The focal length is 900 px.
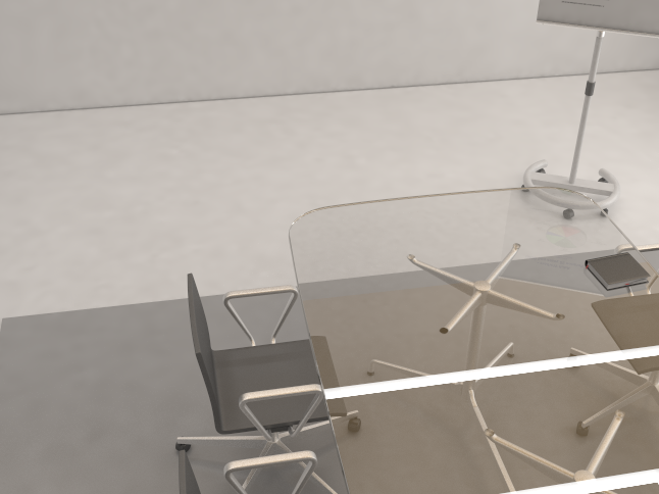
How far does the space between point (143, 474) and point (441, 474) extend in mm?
1387

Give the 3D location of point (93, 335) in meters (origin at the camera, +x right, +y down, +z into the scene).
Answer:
(-1.07, 0.40, 4.16)

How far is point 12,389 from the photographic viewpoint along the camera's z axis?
388 cm

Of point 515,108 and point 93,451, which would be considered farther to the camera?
point 515,108

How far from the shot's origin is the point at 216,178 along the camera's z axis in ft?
17.3

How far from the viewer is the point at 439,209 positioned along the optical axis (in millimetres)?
3740

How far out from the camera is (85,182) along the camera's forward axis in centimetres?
523

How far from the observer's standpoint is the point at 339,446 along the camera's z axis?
2.70 metres

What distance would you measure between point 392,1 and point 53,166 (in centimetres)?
242

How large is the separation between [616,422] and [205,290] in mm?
2243

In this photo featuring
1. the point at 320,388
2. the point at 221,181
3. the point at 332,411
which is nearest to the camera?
the point at 332,411

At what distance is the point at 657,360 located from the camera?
3021mm

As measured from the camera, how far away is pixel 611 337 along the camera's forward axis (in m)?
3.11

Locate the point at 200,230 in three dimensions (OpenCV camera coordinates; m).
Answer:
(-0.69, -0.09, 4.86)

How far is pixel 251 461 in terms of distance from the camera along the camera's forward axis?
2.75 meters

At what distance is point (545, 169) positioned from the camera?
5.43 m

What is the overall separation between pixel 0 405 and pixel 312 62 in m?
3.22

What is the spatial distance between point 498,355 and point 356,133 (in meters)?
2.97

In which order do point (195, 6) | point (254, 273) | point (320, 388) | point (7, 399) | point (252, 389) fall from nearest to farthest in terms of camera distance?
point (320, 388)
point (252, 389)
point (7, 399)
point (254, 273)
point (195, 6)

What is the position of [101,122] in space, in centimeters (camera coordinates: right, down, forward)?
(-146, -80, 581)

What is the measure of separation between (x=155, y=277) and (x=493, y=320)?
6.47 feet

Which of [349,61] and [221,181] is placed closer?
[221,181]

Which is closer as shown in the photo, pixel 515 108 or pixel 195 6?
pixel 195 6
